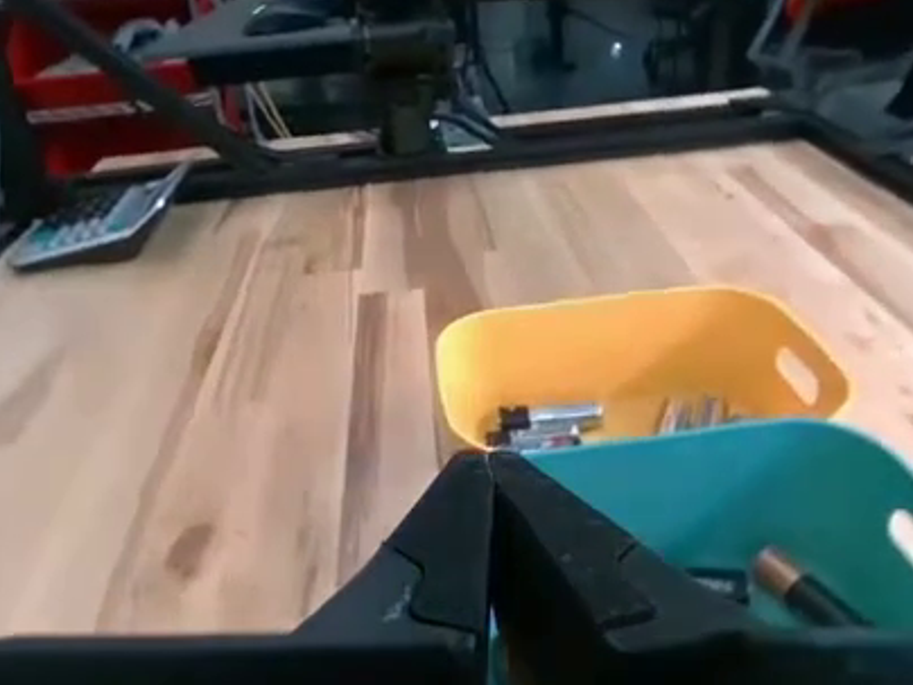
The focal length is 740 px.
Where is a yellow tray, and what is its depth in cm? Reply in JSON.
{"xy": [629, 351], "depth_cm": 35.5}
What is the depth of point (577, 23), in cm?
323.8
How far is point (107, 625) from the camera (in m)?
0.28
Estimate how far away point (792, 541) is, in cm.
26.5
